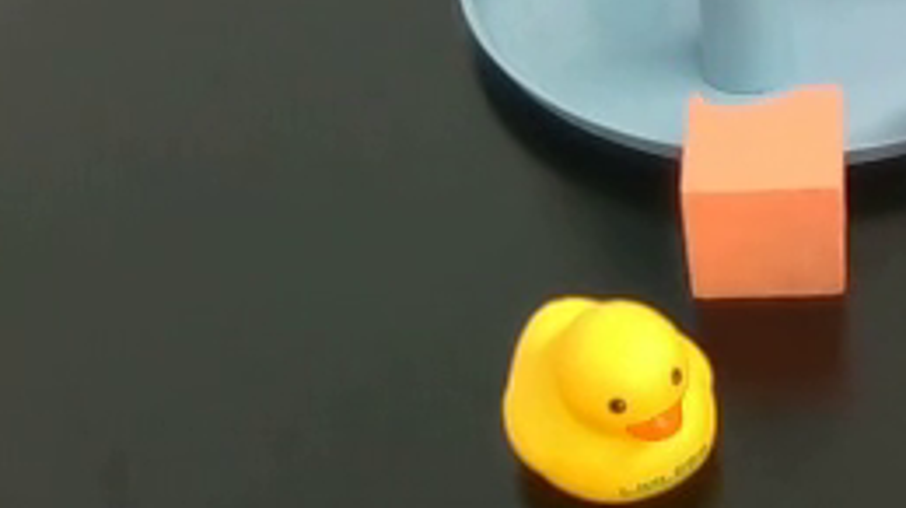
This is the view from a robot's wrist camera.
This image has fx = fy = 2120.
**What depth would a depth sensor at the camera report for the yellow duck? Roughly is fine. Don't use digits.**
four hundred eighty-one millimetres

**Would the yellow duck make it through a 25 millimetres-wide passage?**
no

